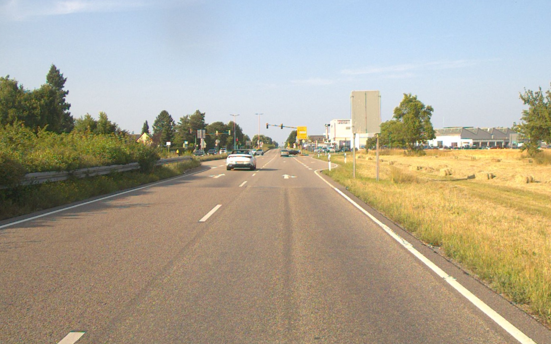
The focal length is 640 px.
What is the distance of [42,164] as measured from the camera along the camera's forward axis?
17.2m

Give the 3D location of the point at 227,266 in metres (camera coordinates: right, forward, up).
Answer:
(-0.62, 8.52, -1.19)

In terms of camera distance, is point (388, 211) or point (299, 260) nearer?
point (299, 260)

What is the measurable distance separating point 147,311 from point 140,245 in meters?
4.10

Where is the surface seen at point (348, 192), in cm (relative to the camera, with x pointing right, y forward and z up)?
(249, 2198, -69)

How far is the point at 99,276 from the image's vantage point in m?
7.68

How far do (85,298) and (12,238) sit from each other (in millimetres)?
4850

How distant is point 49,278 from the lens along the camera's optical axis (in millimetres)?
7496

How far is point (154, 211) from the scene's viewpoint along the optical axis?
15395 mm

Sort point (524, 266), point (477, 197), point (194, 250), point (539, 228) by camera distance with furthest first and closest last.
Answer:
point (477, 197) → point (539, 228) → point (194, 250) → point (524, 266)

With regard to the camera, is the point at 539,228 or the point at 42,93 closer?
the point at 539,228

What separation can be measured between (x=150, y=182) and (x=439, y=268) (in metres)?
20.8

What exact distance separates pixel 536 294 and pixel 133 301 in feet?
13.8

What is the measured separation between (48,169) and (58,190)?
85 centimetres

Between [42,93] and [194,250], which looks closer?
[194,250]

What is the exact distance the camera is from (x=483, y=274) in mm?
7987

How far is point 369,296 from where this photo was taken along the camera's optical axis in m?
6.77

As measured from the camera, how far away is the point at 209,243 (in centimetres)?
1031

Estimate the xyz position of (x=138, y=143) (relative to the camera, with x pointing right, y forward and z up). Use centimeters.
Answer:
(-653, 3104, 131)

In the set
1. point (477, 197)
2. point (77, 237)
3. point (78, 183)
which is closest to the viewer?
point (77, 237)

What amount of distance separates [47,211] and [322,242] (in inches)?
307

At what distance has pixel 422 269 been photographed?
8.26 m

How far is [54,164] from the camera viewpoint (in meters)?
18.0
